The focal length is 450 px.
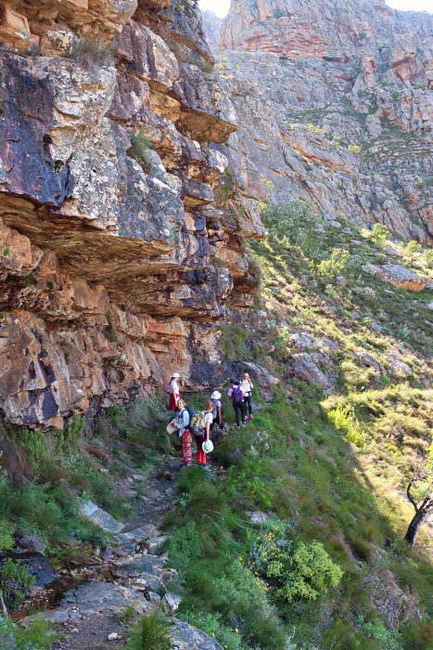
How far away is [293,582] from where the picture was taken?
6.56 m

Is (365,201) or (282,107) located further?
(282,107)

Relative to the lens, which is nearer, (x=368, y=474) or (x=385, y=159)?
(x=368, y=474)

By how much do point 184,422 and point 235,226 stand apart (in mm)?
8522

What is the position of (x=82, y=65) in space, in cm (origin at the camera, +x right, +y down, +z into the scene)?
(-182, -354, 616)

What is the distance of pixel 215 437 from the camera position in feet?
32.0

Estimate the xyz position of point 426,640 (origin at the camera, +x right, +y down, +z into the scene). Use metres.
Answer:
(3.70, 5.53, 7.93)

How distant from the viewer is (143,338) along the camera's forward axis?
1164cm

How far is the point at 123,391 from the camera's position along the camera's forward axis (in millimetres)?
10031

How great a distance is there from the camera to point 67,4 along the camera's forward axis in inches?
239

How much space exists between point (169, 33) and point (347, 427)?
12.9 meters

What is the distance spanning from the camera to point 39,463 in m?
6.18

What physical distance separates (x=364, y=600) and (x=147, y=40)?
11.2 metres

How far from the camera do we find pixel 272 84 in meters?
62.7

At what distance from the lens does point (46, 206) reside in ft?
18.0

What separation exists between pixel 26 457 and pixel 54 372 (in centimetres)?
138

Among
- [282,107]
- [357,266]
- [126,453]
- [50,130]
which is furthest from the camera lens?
[282,107]

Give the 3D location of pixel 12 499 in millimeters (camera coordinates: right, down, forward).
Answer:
(-2286, 1948, 5055)

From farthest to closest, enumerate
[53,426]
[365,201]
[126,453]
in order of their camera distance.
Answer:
1. [365,201]
2. [126,453]
3. [53,426]

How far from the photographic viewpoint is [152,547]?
564cm

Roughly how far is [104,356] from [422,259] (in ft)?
116

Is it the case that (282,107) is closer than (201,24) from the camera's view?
No

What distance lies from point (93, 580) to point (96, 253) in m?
4.67
